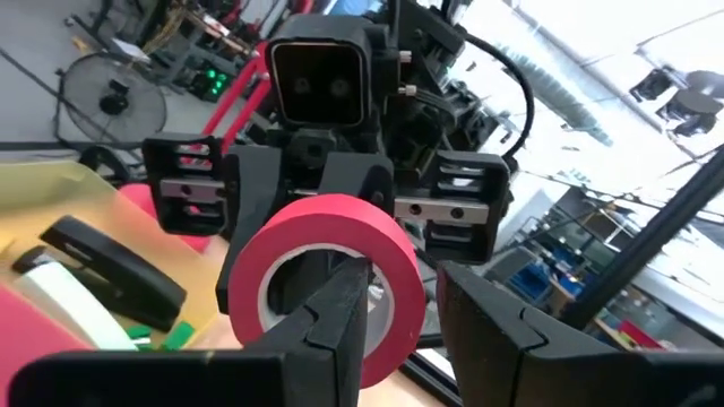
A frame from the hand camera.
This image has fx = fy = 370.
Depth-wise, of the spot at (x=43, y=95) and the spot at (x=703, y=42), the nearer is the spot at (x=43, y=95).
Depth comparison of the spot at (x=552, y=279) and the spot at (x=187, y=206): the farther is the spot at (x=552, y=279).
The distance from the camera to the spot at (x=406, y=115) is 0.3 meters.
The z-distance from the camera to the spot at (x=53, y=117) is 2.3 meters.
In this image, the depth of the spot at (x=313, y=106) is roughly 0.2 meters.
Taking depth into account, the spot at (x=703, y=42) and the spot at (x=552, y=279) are 2.9 meters apart.
